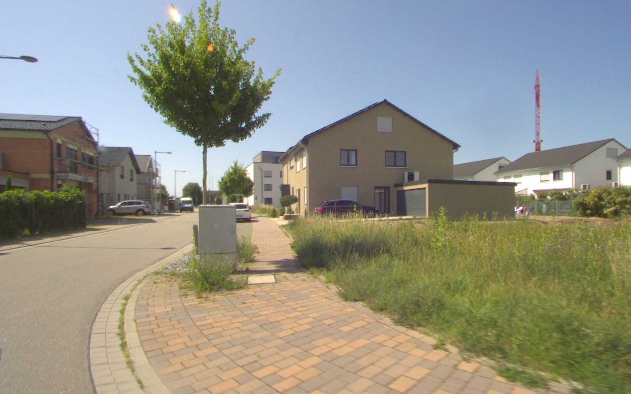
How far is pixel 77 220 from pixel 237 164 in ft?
69.7

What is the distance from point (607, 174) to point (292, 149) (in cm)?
4244

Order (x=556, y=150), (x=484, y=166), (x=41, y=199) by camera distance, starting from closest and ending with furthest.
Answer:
(x=41, y=199) → (x=556, y=150) → (x=484, y=166)

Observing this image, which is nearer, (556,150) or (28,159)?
(28,159)

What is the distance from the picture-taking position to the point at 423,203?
85.3 ft

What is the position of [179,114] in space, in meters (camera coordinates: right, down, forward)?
(-3.19, -1.87, 8.91)

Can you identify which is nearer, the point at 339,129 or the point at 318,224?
the point at 318,224

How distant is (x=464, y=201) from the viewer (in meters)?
25.6

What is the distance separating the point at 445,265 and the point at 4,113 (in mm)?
34790

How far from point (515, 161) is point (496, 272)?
201 ft

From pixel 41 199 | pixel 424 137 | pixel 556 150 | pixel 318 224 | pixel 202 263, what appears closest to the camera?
pixel 202 263

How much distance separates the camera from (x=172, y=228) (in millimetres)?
21826

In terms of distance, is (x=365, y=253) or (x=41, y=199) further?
(x=41, y=199)

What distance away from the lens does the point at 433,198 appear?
25218 millimetres

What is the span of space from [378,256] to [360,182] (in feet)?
72.8

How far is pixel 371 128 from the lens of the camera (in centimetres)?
3029

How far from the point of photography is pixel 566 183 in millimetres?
47009

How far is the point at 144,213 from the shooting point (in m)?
38.7

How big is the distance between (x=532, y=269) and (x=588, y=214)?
3205 centimetres

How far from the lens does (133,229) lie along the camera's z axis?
20648 mm

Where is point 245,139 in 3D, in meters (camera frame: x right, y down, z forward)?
(-1.83, -1.46, 9.92)

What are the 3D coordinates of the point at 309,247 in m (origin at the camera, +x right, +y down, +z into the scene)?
(-0.15, 1.26, 9.64)

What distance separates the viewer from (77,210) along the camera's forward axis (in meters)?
20.4
